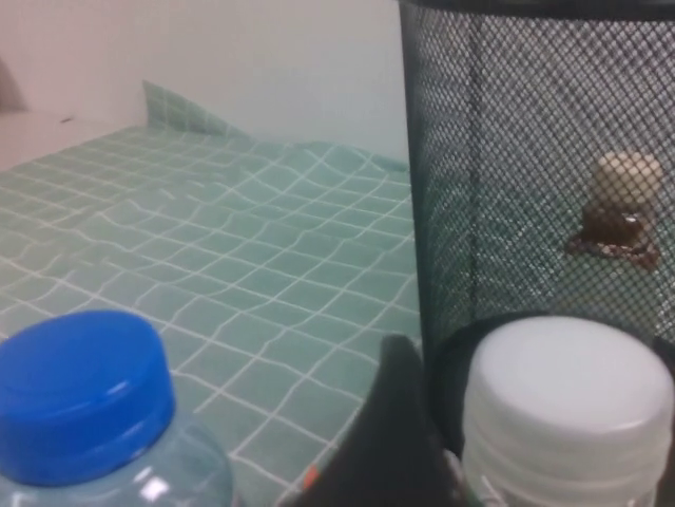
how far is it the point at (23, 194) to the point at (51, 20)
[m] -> Straight line: 0.337 m.
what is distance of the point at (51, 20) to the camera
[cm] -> Roughly 94.9 cm from the viewpoint.
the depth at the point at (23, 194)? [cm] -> That's 76.4 cm.
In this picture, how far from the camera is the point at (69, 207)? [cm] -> The camera is 72.7 cm from the point at (69, 207).
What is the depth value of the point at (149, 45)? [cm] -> Approximately 88.3 cm.
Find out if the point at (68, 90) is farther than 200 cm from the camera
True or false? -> False
